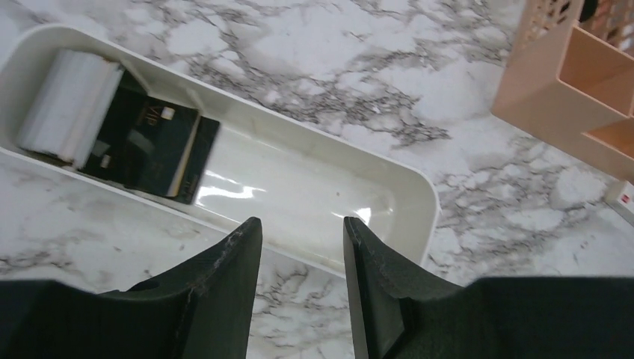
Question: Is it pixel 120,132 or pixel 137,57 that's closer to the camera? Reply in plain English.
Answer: That would be pixel 137,57.

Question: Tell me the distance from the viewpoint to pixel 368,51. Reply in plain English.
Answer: I'd estimate 14.2 inches.

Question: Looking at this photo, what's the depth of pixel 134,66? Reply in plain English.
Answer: Its depth is about 10.0 inches.

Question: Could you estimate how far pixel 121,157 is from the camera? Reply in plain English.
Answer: It's about 11.4 inches away.

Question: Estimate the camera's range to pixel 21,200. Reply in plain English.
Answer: Maybe 11.1 inches.

